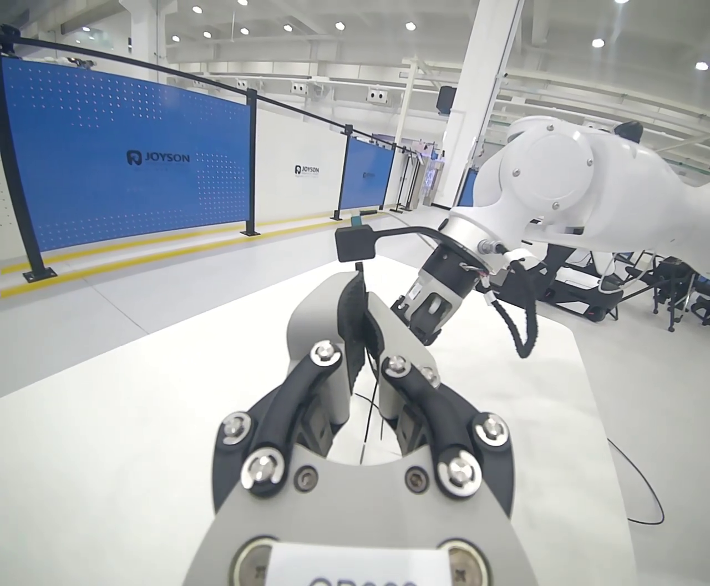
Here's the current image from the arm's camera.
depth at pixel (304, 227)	3.1 metres
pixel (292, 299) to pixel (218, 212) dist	2.1 metres
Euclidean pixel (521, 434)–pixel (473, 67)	5.2 metres
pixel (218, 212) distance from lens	2.2 metres
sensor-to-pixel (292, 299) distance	0.5 metres
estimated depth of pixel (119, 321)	1.2 metres
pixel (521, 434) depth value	0.3 metres
